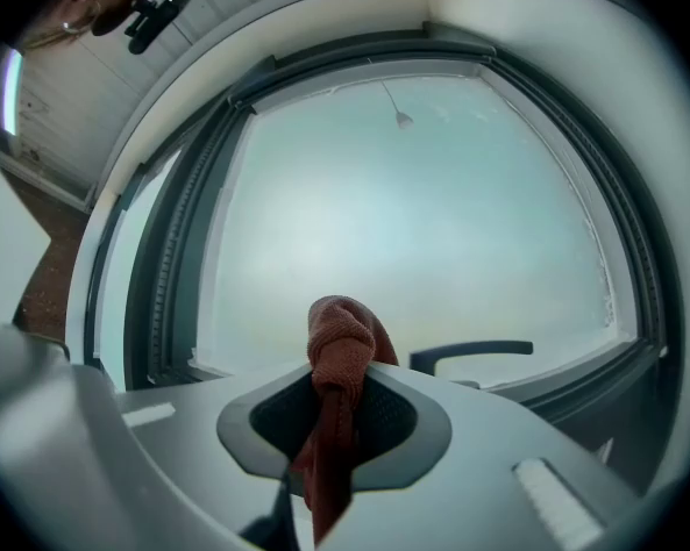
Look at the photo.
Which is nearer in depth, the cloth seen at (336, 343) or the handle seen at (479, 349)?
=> the cloth
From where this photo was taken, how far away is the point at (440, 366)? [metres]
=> 0.172 metres
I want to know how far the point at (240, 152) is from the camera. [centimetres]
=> 39.0 centimetres
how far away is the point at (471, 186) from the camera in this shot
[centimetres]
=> 21.5 centimetres
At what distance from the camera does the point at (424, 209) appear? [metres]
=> 0.224 metres
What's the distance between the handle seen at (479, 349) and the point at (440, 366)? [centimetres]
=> 5.4 centimetres
